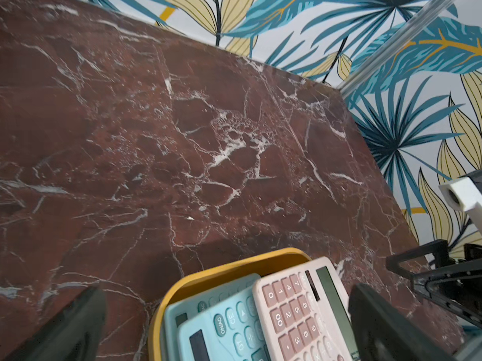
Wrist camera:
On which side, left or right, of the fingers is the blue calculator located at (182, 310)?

Hmm, left.

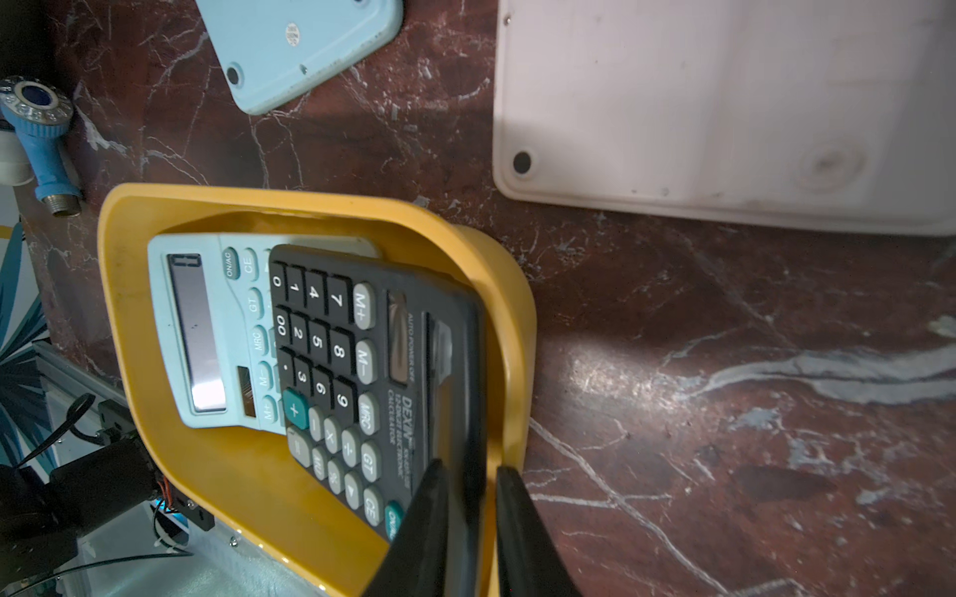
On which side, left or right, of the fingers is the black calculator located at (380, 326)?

Hmm, left.

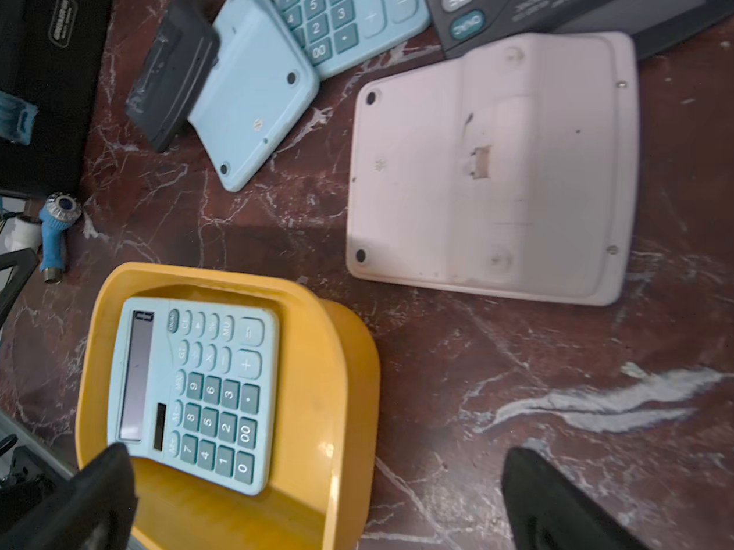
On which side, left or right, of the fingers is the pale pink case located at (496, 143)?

Hmm, right.

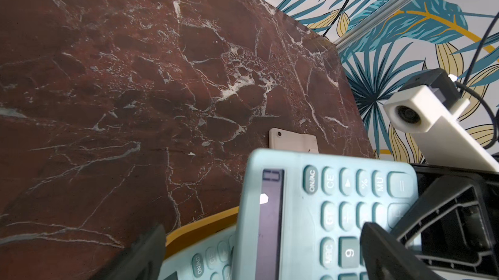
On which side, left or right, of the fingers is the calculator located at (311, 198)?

Hmm, right.

